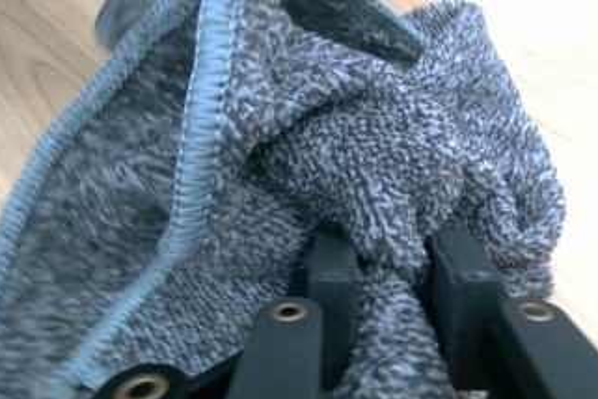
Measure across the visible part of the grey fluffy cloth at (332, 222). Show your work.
Physical size ~ 12.5 cm
Opposite edges: (0, 222), (561, 222)
Size in the image = 561 - 0 = 561 px
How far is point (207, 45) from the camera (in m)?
0.080
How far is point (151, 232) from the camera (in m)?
0.092
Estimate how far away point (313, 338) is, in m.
0.063
